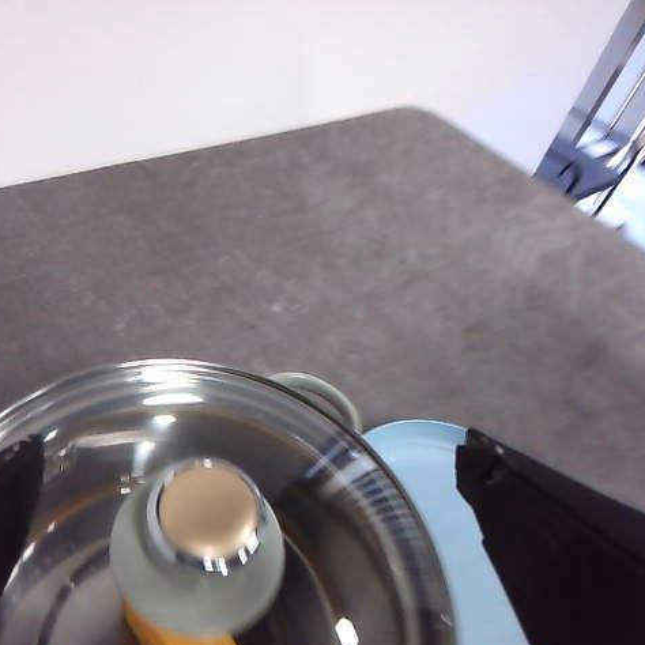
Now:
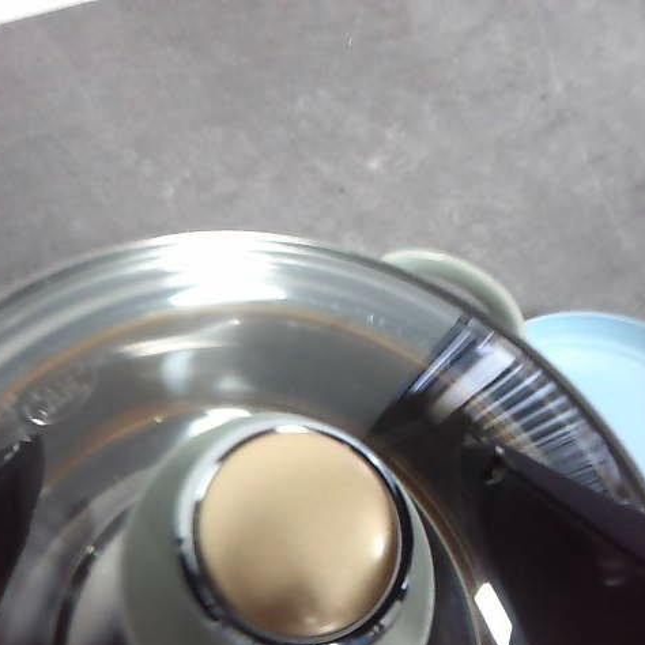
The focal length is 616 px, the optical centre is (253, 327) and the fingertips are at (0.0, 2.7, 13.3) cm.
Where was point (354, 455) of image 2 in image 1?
[240, 478]
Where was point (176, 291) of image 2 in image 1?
[131, 398]
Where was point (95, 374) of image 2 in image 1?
[75, 455]
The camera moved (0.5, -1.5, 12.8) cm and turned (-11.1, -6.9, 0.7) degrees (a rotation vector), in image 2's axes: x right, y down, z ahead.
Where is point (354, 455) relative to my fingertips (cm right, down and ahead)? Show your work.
In image 1: (240, 478)
Lens distortion: small
With the camera's turn undone = (240, 478) rotated by (11.1, 6.9, -0.7) degrees = (315, 356)
Parallax in y = 356 - 455 = -99 px
Pixels from centre = 356 - 327 = 29 px
Depth = (focal length * move down - pixels from centre * move ahead) / parallax = (616 * (-1.5) - 29 * 12.8) / (-99) = (-924 - 371.2) / (-99) = -1295.2 / (-99) = 13.1 cm
Right of the camera = (x - centre x) * depth / focal length = (354 - 253) * 13.1 / 616 = 2.1 cm
Down from the camera = (y - centre y) * depth / focal length = (455 - 327) * 13.1 / 616 = 2.7 cm
Offset = (right, down, depth) - fingertips = (2.1, 2.7, 13.1) - (0.0, 2.7, 13.3) = (2.1, 0.0, -0.2) cm
Between the fingers? maybe
